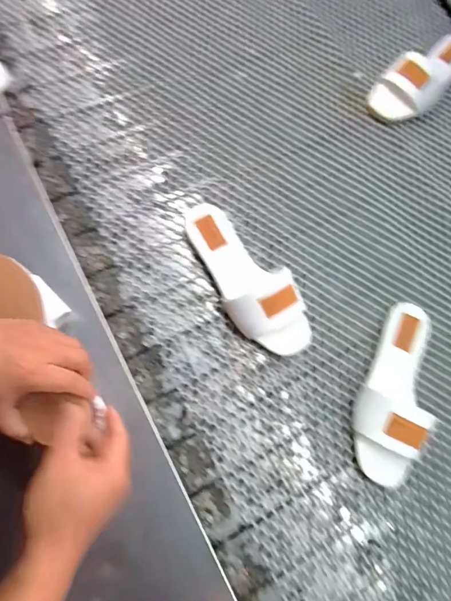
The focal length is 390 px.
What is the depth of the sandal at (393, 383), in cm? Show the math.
Endpoints: (430, 318), (368, 478)
Physical size ≈ 23.7 cm
Size in pixels = √((430 - 368)² + (478 - 318)²) = 172 px
Distance from the camera = focal length · physical size / size in pixels = 390 · 23.7 / 172 = 53.7 cm
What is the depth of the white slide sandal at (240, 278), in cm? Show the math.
Endpoints: (209, 203), (286, 356)
Physical size ≈ 24.6 cm
Size in pixels = √((286 - 209)² + (356 - 203)²) = 171 px
Distance from the camera = focal length · physical size / size in pixels = 390 · 24.6 / 171 = 56.1 cm
